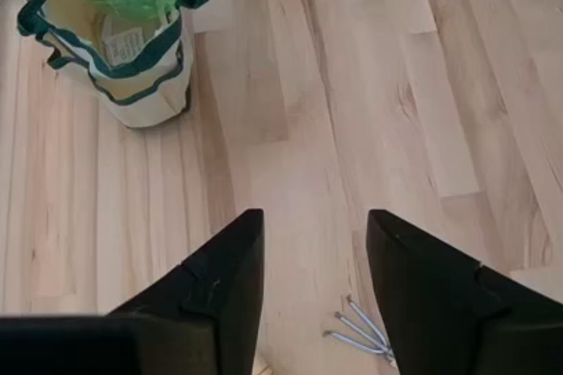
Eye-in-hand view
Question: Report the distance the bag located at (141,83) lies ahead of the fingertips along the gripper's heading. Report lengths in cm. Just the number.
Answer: 27.9

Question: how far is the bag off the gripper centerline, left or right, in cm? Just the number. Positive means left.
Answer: +12.7

